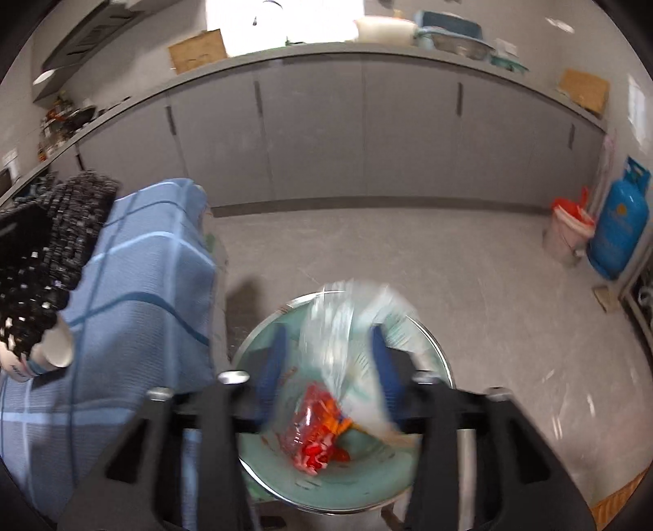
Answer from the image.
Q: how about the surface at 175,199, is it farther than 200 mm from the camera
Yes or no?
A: yes
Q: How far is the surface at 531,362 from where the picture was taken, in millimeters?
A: approx. 545 mm
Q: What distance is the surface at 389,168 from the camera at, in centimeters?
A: approx. 101.5 cm
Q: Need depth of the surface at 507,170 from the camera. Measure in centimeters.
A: approx. 94.7 cm
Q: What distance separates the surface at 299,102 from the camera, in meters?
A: approx. 0.825 m
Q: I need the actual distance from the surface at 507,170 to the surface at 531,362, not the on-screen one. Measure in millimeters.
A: approx. 919 mm
